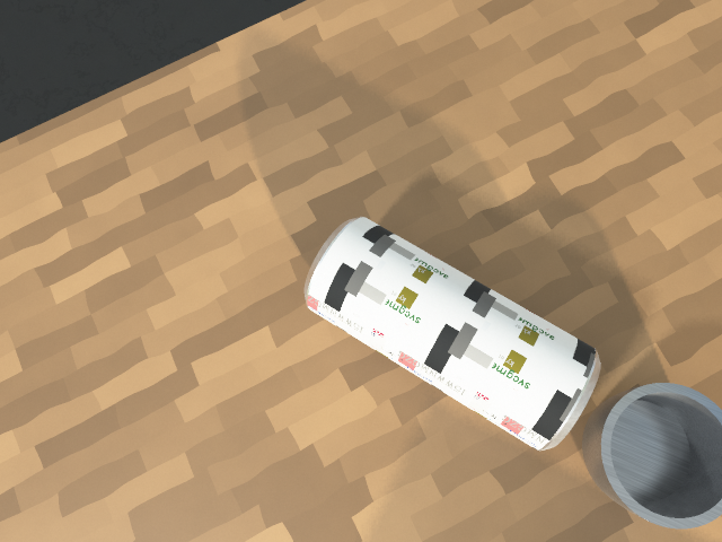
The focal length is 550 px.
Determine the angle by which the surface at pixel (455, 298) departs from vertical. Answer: 70 degrees
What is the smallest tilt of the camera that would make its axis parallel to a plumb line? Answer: 17 degrees
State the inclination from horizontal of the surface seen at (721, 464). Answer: 88 degrees
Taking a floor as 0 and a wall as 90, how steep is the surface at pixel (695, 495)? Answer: 87 degrees
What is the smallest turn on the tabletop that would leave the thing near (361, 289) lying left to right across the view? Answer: 33 degrees
